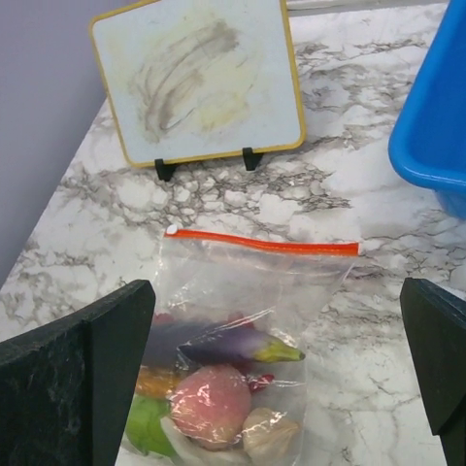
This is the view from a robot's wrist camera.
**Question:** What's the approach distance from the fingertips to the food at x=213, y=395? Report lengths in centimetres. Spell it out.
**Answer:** Five centimetres

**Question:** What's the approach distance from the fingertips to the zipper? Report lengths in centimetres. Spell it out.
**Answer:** Twenty-three centimetres

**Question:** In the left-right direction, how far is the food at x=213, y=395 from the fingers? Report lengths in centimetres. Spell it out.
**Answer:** Seven centimetres to the left

